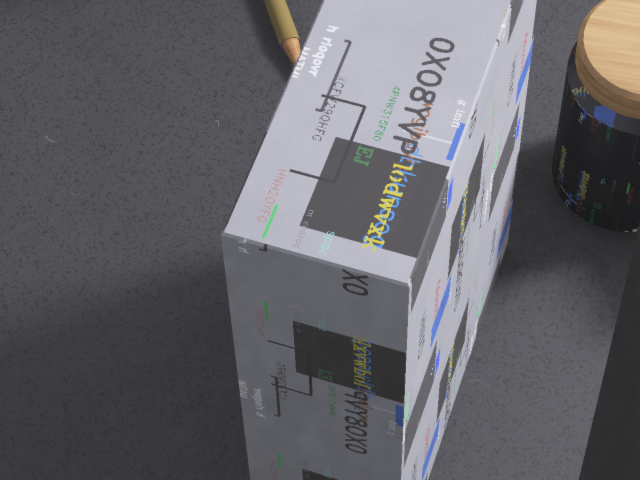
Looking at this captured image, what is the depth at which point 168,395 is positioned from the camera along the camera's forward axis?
29.32 inches

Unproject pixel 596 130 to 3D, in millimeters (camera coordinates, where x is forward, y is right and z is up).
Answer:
(726, 110, 44)

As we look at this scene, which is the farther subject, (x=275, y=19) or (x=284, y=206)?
(x=275, y=19)

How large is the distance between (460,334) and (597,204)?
0.355 feet

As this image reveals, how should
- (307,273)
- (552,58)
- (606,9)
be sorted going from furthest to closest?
(552,58)
(606,9)
(307,273)

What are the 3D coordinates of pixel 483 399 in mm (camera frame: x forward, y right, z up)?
(741, 66, -65)

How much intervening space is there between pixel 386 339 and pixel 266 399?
0.251 feet

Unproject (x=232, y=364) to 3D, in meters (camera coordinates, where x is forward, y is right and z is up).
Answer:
(0.752, -0.036, -0.051)

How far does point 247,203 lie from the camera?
536 millimetres

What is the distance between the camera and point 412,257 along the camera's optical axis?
52.5 centimetres

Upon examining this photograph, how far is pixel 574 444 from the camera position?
0.73 m

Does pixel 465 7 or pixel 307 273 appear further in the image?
pixel 465 7

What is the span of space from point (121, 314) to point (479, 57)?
0.843 feet

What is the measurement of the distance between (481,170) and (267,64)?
0.24 meters

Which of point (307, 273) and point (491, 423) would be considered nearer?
point (307, 273)

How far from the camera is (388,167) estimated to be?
542 mm

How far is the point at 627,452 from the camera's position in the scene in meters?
0.51

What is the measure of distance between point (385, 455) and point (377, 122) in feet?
0.42

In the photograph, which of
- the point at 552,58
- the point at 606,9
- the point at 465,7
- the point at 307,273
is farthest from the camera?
the point at 552,58

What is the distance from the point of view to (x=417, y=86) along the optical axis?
0.56 meters

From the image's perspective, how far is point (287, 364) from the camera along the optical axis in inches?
23.08

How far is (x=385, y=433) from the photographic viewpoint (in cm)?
60.4
